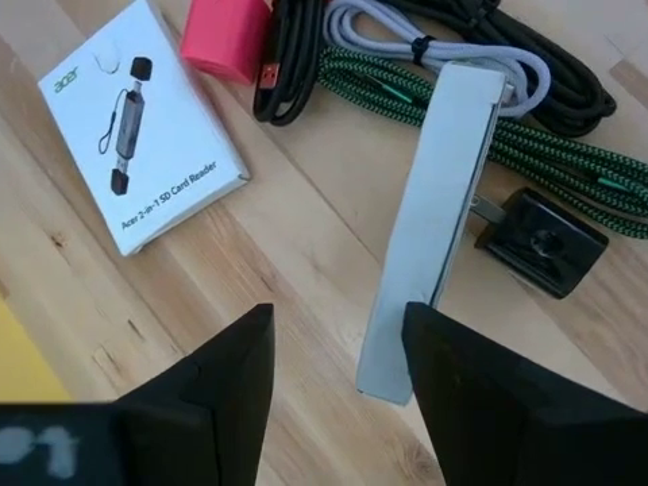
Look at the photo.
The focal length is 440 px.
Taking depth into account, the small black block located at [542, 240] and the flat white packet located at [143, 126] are twenty-one centimetres apart.
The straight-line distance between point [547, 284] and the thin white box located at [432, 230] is nine centimetres.
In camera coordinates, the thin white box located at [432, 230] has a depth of twelve centimetres.
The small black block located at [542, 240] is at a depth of eighteen centimetres.
